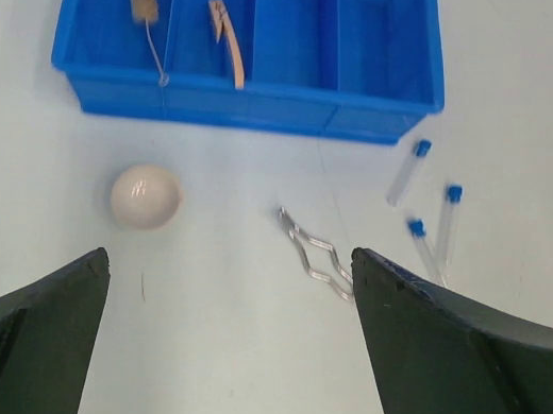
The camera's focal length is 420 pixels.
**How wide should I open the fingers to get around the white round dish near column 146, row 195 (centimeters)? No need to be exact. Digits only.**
7

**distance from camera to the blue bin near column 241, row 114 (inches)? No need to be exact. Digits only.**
16

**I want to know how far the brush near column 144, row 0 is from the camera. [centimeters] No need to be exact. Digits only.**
42

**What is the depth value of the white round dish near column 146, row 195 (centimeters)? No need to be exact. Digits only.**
40

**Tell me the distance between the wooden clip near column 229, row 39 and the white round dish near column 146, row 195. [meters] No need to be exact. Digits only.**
0.17

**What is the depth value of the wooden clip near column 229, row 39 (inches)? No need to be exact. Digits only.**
15

